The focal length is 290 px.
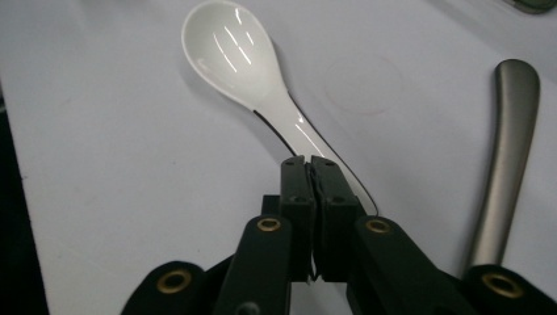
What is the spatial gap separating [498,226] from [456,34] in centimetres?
10.2

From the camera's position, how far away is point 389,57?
14.8 centimetres

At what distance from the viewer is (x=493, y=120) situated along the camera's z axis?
12.6cm

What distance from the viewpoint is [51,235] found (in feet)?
0.408

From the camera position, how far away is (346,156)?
0.414 feet

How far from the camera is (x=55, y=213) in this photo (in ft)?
0.423

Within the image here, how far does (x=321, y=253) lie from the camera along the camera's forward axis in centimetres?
7.4

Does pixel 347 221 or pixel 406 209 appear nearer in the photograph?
pixel 347 221

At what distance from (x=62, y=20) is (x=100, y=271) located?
0.176 metres

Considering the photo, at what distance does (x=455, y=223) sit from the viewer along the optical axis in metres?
0.109

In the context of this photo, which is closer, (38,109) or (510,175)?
(510,175)

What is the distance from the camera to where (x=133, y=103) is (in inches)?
6.03

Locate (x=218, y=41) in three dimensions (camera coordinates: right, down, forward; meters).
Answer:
(-0.032, -0.062, 0.151)

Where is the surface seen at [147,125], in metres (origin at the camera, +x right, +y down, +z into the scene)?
(-0.067, -0.016, 0.146)

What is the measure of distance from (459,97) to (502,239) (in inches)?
2.59

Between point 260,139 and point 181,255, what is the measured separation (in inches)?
2.37

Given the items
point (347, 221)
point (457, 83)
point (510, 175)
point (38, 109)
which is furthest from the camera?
point (38, 109)

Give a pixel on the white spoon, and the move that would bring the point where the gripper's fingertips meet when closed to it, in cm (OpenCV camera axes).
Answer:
(234, 59), offset (-3.2, -5.8, 3.8)
